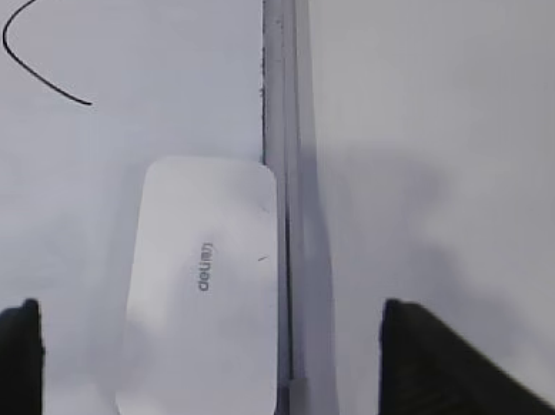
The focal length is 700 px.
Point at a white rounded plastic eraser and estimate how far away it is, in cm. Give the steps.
Location: (199, 303)
Endpoints: (127, 295), (277, 306)
Apparent span = sqrt((277 - 127)^2 + (306 - 295)^2) = 150 px
True span ≈ 6.1 cm
Distance from the camera = focal length * true span / apparent span = 700 * 6.1 / 150 = 28.5 cm
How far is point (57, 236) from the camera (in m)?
0.34
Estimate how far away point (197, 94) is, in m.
0.39
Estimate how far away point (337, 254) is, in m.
0.34
